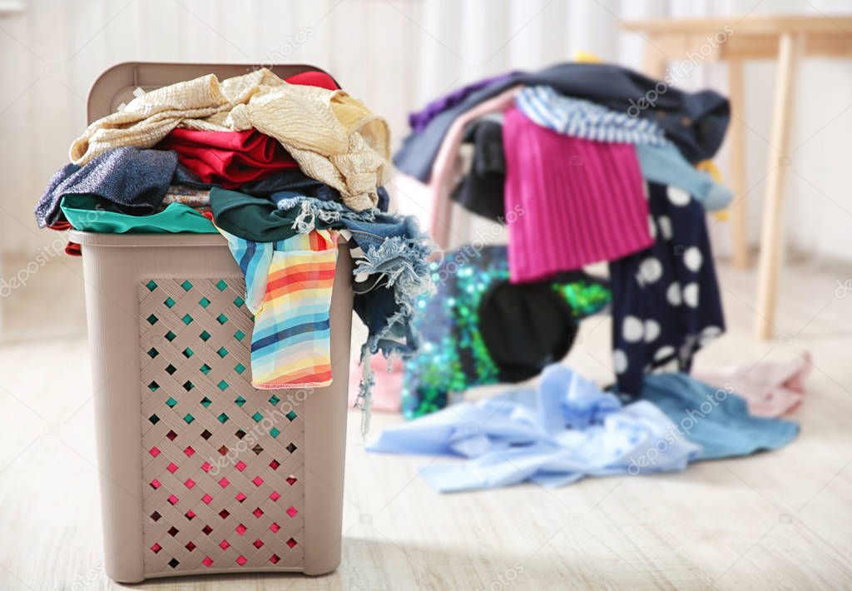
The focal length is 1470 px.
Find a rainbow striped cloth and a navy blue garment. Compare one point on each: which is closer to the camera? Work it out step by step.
Rainbow striped cloth: at (289, 307), depth ≈ 212.4 cm
Navy blue garment: at (598, 88), depth ≈ 299.3 cm
Depths: 212.4 < 299.3
Answer: rainbow striped cloth
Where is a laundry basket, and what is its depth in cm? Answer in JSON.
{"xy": [202, 401], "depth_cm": 218.6}
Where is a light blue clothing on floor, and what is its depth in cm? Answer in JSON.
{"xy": [541, 437], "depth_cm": 276.8}
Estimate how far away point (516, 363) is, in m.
2.953
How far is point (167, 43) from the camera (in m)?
4.068
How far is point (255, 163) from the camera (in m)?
2.188
